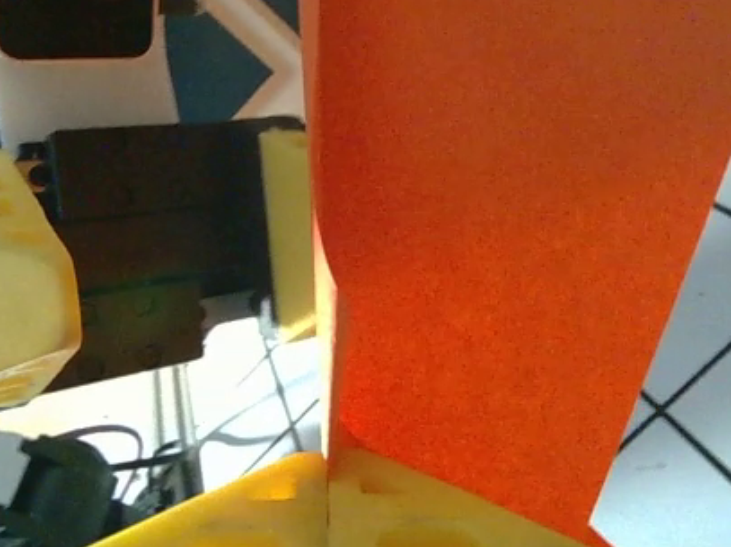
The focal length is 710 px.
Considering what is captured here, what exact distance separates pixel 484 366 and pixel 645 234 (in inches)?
1.37

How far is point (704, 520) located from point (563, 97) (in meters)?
0.266

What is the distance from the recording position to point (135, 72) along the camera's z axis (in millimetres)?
188

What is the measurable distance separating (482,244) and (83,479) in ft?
1.487

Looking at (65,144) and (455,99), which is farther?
(65,144)

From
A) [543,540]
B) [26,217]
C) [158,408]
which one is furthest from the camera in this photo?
[158,408]

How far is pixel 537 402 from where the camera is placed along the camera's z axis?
13.1 cm

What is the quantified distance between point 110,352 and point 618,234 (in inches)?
5.28

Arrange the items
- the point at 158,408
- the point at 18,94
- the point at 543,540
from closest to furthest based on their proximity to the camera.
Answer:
the point at 543,540 → the point at 18,94 → the point at 158,408

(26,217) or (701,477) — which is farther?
(701,477)

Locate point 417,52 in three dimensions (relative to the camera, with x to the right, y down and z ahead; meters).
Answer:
(0.008, -0.032, 0.102)

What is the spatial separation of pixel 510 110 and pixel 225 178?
11.4 centimetres

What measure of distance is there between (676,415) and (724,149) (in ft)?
0.855

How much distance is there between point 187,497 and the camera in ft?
1.917

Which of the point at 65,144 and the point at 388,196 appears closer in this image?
the point at 388,196

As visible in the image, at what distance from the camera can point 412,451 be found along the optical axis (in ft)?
0.423

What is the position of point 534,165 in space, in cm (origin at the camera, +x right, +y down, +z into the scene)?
(2.6, -1.7, 11.3)

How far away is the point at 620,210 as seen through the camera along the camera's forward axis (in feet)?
0.389

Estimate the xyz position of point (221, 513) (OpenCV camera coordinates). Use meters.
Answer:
(-0.015, 0.025, 0.074)

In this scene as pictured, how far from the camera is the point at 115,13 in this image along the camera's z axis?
179 mm

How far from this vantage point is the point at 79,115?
185mm

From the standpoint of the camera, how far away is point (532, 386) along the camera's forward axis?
0.129 meters

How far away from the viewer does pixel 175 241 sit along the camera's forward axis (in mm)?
198
